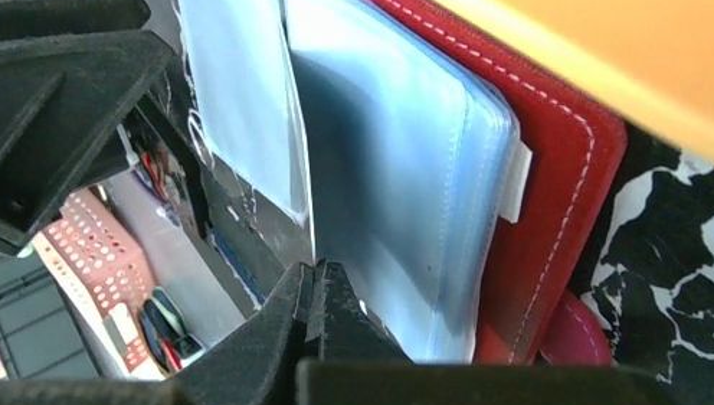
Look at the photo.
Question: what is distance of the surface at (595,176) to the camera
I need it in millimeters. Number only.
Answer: 99

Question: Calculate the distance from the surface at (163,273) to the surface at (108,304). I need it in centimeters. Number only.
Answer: 11.6

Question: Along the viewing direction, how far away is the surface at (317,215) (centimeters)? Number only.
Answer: 18.4

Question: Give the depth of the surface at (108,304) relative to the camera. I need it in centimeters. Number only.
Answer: 75.3

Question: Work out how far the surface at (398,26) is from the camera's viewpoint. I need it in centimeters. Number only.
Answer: 12.2

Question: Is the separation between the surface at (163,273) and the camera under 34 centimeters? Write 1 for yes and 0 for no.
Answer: 0

